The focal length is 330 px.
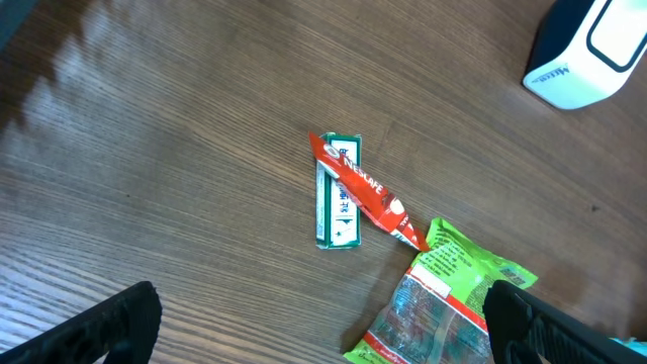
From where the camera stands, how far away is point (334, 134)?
0.27m

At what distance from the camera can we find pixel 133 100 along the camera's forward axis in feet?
0.82

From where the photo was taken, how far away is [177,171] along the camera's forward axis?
26.0 cm

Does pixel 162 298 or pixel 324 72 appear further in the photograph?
pixel 324 72

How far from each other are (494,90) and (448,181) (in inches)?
4.91

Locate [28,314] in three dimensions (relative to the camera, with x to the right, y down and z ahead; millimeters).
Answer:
(-205, 92, 226)

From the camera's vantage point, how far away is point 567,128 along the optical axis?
0.41m

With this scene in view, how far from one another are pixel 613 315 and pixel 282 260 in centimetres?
45.0

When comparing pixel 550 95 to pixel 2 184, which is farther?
pixel 550 95

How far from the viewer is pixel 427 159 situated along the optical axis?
338 millimetres

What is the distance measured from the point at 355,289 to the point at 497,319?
0.23 meters

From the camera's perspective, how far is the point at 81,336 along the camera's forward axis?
0.07 m

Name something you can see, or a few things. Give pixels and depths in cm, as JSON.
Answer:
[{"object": "red coffee stick sachet", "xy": [365, 192], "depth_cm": 27.8}, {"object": "flat green packet", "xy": [339, 206], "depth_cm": 27.2}]

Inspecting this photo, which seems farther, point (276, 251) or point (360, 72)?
point (360, 72)

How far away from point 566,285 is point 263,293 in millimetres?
370

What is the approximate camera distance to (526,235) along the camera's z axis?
1.245 feet

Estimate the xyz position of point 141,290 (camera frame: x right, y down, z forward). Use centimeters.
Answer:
(-4.9, 2.9, 8.7)

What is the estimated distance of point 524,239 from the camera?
378 millimetres
